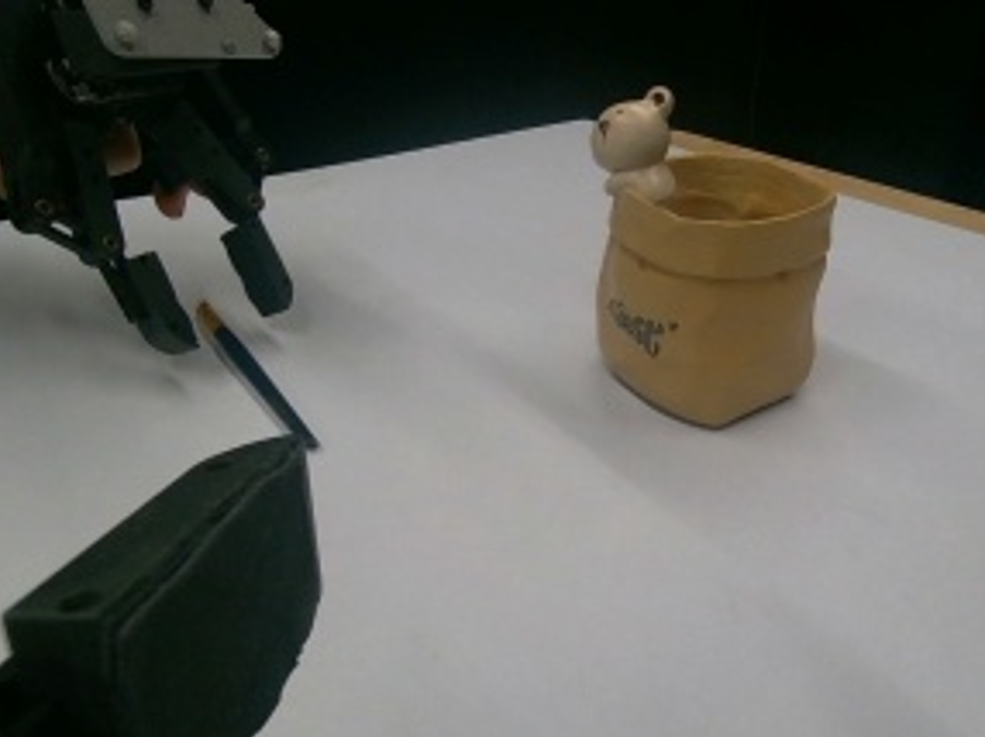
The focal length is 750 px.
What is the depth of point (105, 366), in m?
0.310
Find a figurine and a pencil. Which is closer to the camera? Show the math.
Figurine: at (631, 129), depth ≈ 24.7 cm
Pencil: at (232, 349), depth ≈ 31.8 cm
Depths: 24.7 < 31.8
Closer to the camera: figurine
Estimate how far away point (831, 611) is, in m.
0.199
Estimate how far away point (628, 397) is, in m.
0.286
